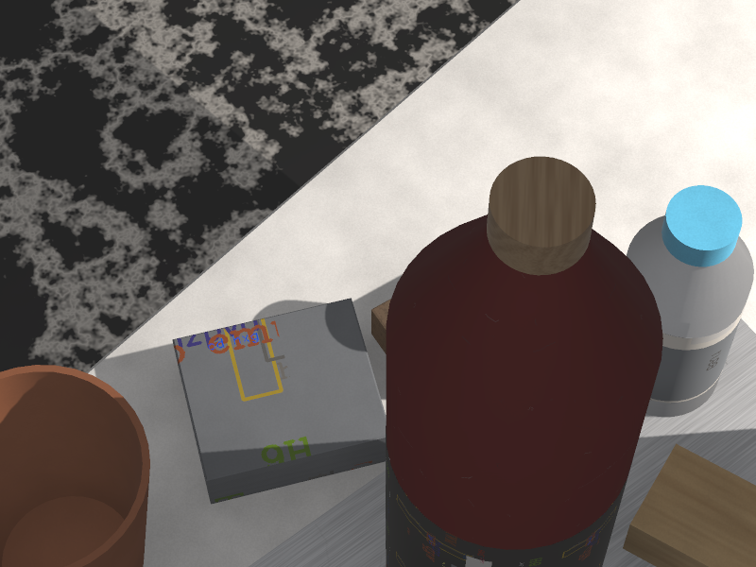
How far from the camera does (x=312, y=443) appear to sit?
79.7cm

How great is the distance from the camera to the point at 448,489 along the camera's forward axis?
23.99 inches

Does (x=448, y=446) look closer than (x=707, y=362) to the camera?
Yes

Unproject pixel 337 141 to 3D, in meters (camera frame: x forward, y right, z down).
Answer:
(1.759, -0.038, -0.134)

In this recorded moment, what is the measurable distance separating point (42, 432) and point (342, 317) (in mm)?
143

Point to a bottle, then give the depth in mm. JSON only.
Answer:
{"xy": [694, 292], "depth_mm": 746}

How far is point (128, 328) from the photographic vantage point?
5.453 ft

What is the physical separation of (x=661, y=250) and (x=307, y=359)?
167 millimetres

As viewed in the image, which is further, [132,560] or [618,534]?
[618,534]

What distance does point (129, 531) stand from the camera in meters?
0.710

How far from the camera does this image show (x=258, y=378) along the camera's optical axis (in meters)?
0.813

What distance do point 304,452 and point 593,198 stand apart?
0.303 meters

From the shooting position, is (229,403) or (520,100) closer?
(229,403)

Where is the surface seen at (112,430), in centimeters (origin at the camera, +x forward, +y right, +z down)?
(75.1, -10.7, 5.9)

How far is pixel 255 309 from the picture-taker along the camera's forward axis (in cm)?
86.0

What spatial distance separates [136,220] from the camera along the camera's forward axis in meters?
1.717

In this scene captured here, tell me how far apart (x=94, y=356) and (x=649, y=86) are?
33.04 inches

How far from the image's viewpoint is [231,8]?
1.836 metres
